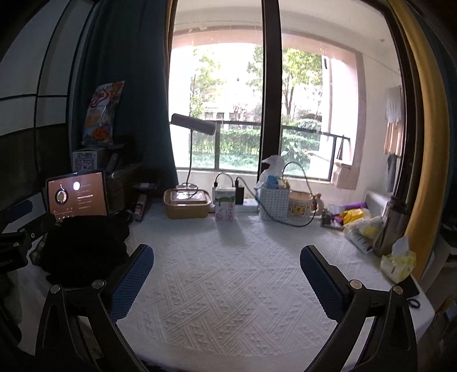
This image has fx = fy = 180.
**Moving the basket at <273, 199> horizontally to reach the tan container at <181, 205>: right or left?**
left

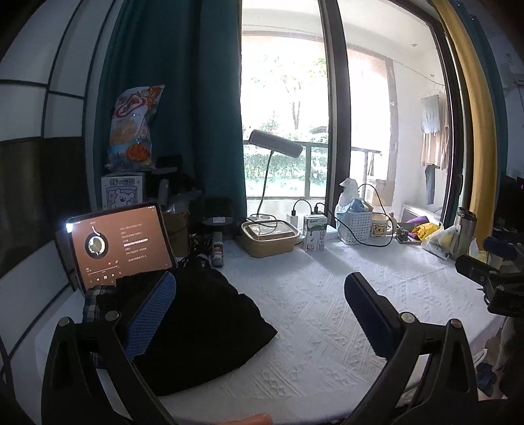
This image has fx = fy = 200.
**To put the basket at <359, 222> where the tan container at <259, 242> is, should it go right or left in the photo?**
left

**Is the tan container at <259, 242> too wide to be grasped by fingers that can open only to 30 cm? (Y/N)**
N

